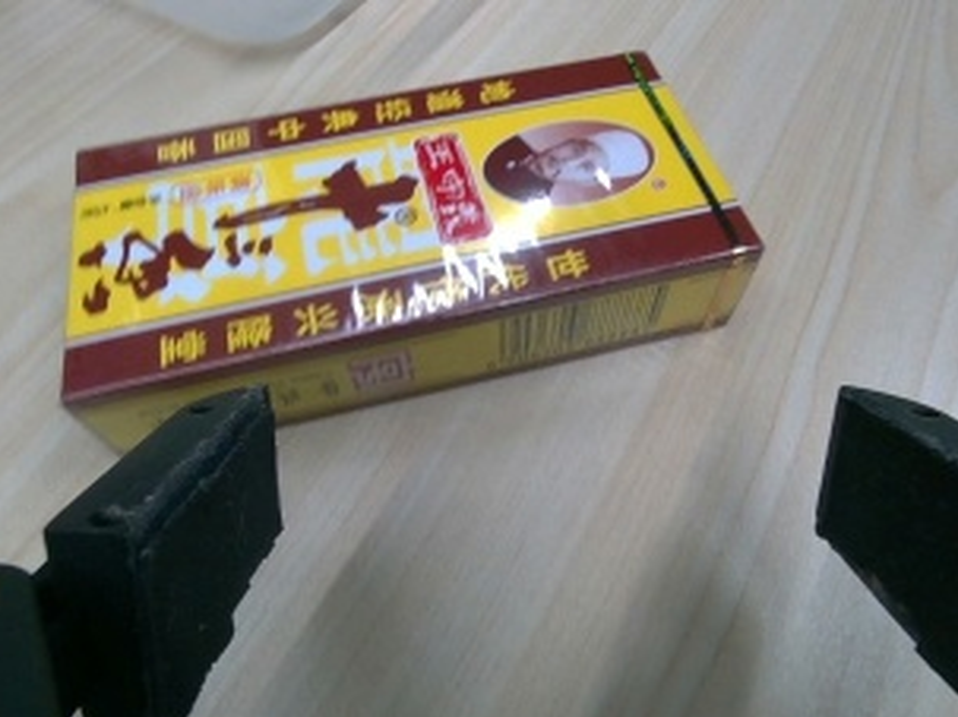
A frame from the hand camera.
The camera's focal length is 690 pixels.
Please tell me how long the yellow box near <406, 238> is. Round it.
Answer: 12 centimeters
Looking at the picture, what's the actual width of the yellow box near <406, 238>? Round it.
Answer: 6 centimeters
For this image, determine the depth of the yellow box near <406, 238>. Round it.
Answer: 12 centimeters
